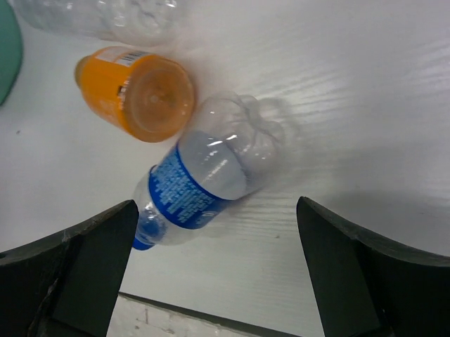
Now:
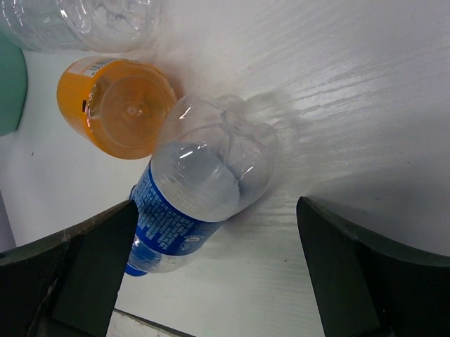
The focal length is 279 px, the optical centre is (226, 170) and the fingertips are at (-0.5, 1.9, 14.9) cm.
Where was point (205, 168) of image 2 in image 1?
[231, 154]
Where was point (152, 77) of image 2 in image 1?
[176, 72]
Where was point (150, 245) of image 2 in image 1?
[170, 218]
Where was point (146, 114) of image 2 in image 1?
[167, 103]
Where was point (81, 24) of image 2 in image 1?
[118, 18]
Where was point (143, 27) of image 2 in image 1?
[167, 26]
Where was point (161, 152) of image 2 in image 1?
[190, 139]
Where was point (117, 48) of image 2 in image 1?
[143, 42]
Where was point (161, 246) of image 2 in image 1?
[180, 219]
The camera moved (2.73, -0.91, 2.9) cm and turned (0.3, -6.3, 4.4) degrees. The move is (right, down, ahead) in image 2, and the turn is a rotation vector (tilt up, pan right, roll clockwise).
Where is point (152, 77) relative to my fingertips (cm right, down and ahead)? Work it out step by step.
In image 1: (176, 72)
Lens distortion: small
Corrected for the turn = (176, 72) rotated by (-0.3, 6.3, -4.4) degrees = (200, 78)
Parallax in x = 200 - 152 = 48 px
Pixels from centre = 200 - 226 = -26 px
Depth = (focal length * move right - pixels from centre * move ahead) / parallax = (279 * 2.73 - (-26) * 2.9) / 48 = (761.67 - (-75.4)) / 48 = 837.07 / 48 = 17.4 cm
Right of the camera = (x - centre x) * depth / focal length = (152 - 226) * 17.4 / 279 = -4.6 cm
Down from the camera = (y - centre y) * depth / focal length = (77 - 170) * 17.4 / 279 = -5.8 cm
Offset = (right, down, depth) - fingertips = (-4.6, -5.8, 17.4) - (-0.5, 1.9, 14.9) = (-4.1, -7.7, 2.5) cm
Is that point where the fingertips would close? no
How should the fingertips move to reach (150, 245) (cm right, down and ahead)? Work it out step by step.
In image 1: (170, 218)
Lens distortion: small
Corrected for the turn = (170, 218) rotated by (-0.3, 6.3, -4.4) degrees = (205, 222)
Parallax in x = 205 - 150 = 55 px
Pixels from centre = 205 - 226 = -21 px
Depth = (focal length * move right - pixels from centre * move ahead) / parallax = (279 * 2.73 - (-21) * 2.9) / 55 = (761.67 - (-60.9)) / 55 = 822.57 / 55 = 15.0 cm
Right of the camera = (x - centre x) * depth / focal length = (150 - 226) * 15.0 / 279 = -4.1 cm
Down from the camera = (y - centre y) * depth / focal length = (245 - 170) * 15.0 / 279 = 4.0 cm
Offset = (right, down, depth) - fingertips = (-4.1, 4.0, 15.0) - (-0.5, 1.9, 14.9) = (-3.6, 2.1, 0.1) cm
Is that point where the fingertips would close? maybe
